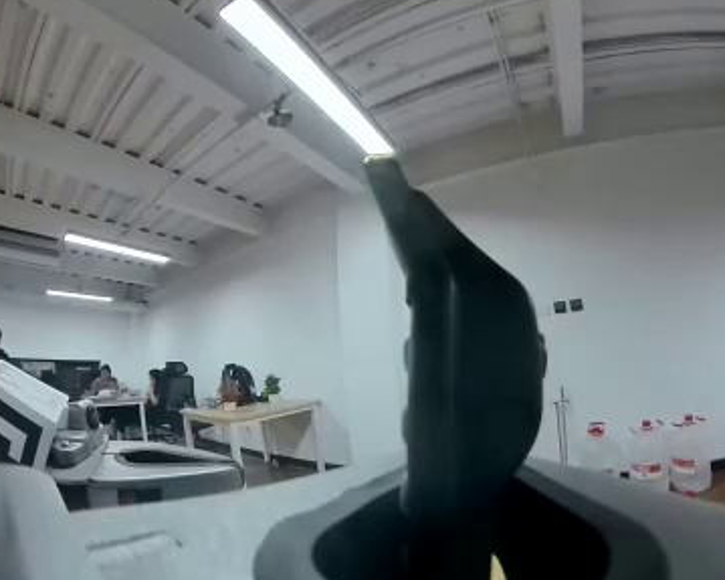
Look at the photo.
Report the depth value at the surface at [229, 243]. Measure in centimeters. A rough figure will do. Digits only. 387
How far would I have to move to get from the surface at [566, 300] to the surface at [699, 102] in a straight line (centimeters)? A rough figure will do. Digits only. 186
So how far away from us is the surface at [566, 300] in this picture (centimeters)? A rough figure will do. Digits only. 164
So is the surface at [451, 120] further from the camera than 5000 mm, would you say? No.
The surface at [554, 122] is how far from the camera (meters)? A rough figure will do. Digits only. 1.75
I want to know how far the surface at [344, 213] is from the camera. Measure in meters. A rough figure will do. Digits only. 2.60
